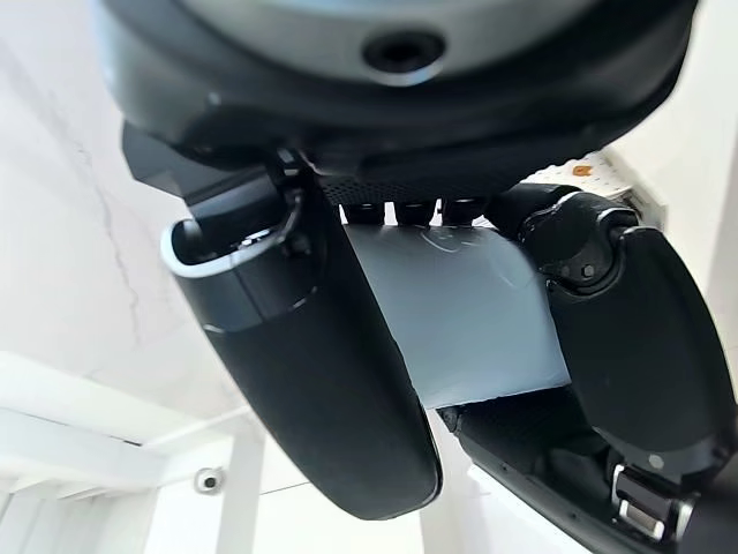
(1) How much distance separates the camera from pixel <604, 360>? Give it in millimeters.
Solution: 109 mm, roughly.
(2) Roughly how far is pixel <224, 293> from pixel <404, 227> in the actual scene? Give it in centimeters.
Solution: Approximately 7.5 cm.
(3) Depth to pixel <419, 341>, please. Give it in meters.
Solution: Its depth is about 0.122 m.
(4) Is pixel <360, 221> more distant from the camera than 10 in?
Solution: no
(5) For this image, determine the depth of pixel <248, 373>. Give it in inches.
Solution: About 2.7 in from the camera.
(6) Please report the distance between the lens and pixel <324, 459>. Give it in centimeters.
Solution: The camera is 8.1 cm from pixel <324, 459>.
